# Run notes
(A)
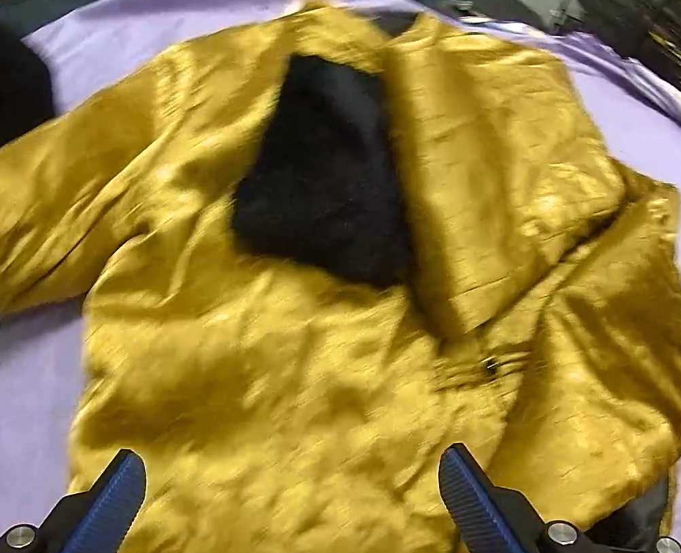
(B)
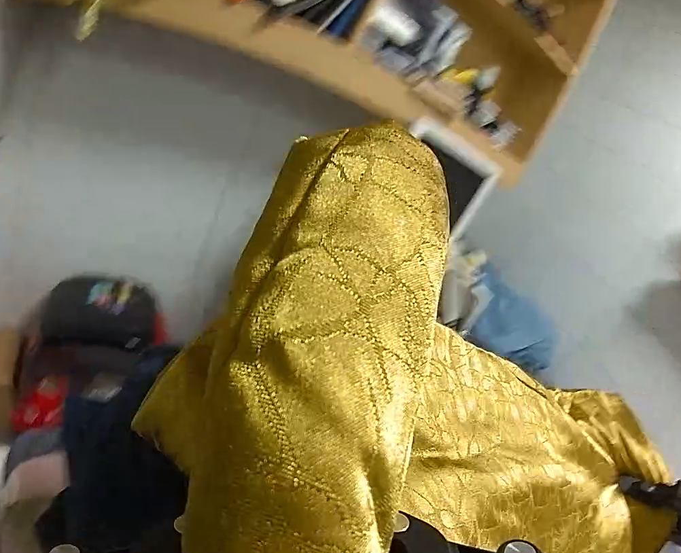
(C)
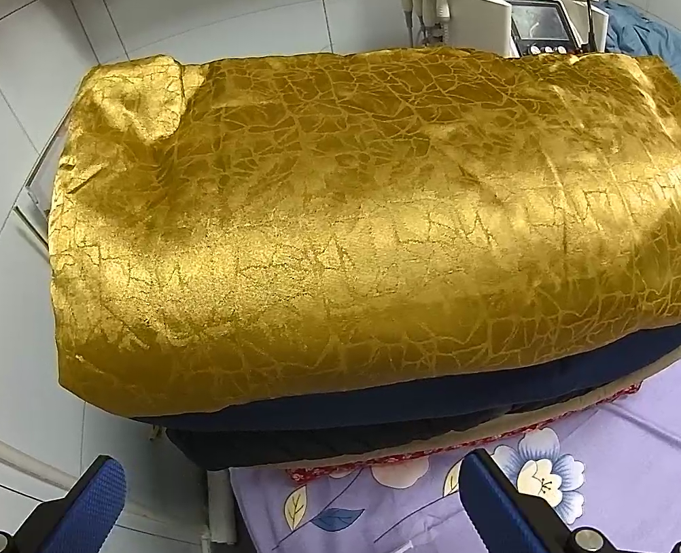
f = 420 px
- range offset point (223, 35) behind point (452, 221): 88 cm
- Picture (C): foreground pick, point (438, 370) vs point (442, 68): point (438, 370)
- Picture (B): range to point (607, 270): 169 cm
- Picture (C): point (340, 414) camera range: 34 cm
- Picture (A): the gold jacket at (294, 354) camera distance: 20 cm
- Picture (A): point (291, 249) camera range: 22 cm
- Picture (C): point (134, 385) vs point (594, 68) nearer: point (134, 385)
